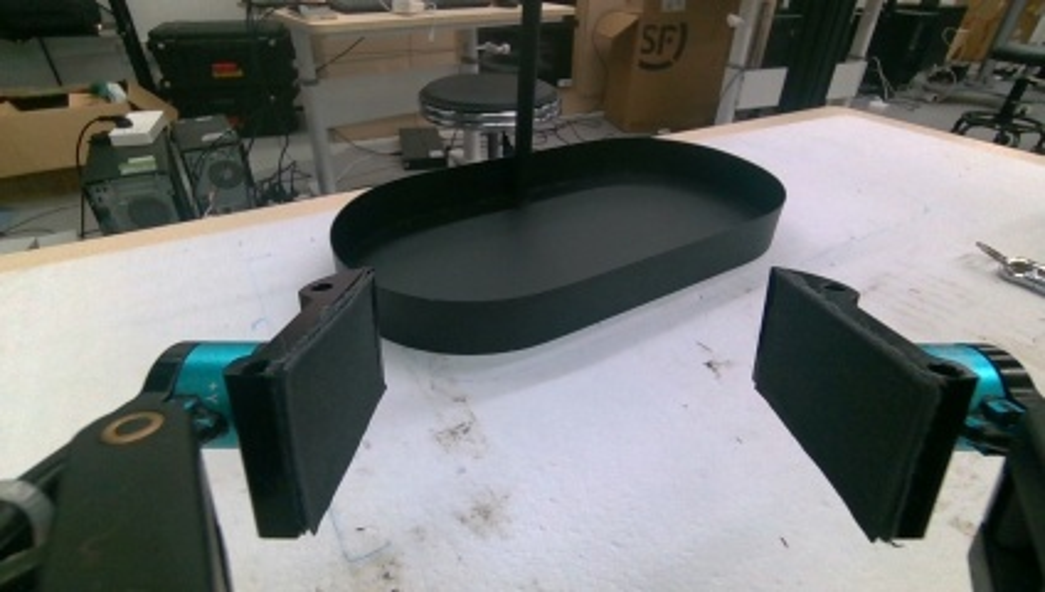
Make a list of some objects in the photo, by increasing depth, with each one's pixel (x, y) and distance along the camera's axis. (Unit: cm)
1. black oval tray: [501, 255]; 33.4 cm
2. silver metal tool: [1026, 272]; 34.1 cm
3. round black stool: [486, 104]; 114.6 cm
4. black computer tower: [126, 188]; 122.4 cm
5. white power adapter: [146, 127]; 139.8 cm
6. black computer tower: [213, 154]; 143.8 cm
7. cardboard box: [40, 131]; 177.0 cm
8. black computer tower: [237, 70]; 225.9 cm
9. cardboard box: [666, 62]; 235.5 cm
10. black computer tower: [905, 43]; 293.0 cm

